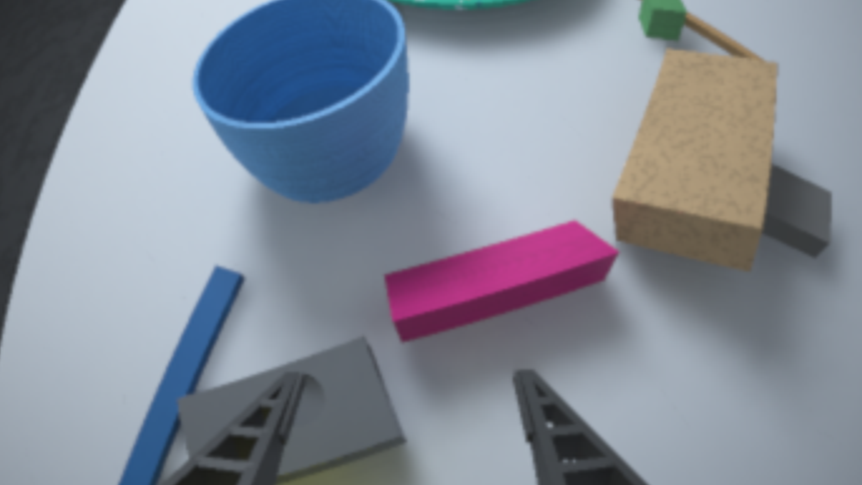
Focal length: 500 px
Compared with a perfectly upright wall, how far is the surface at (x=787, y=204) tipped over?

roughly 89°

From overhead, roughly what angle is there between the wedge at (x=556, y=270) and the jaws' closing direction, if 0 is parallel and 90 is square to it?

roughly 14°

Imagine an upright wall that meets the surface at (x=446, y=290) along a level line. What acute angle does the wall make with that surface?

roughly 52°

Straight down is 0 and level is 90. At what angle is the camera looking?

roughly 30°

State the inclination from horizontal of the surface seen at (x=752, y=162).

roughly 18°

